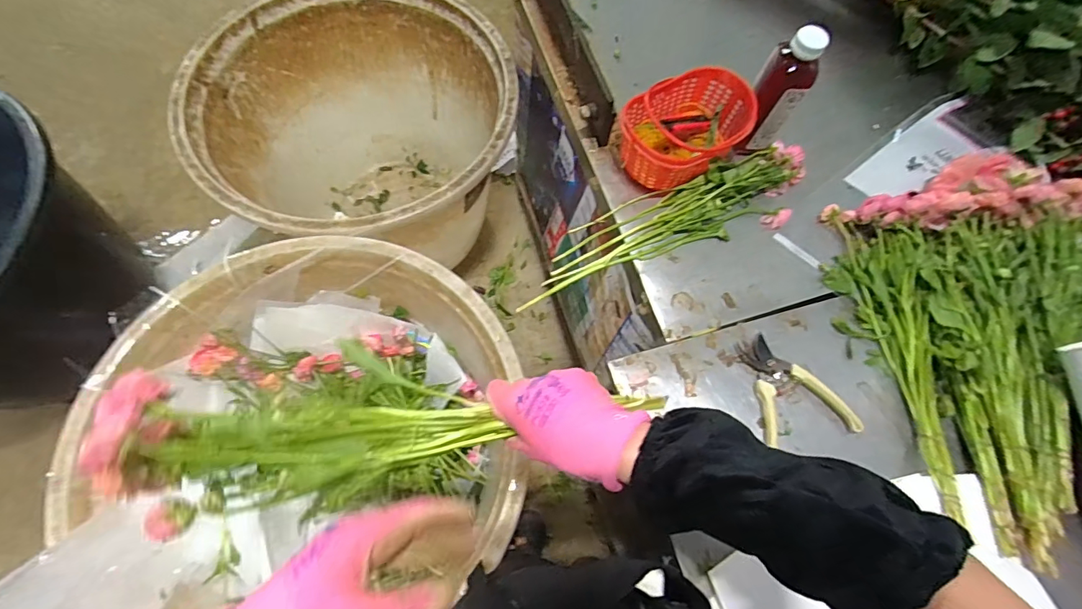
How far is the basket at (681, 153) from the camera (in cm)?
74.7
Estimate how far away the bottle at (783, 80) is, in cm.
71.2
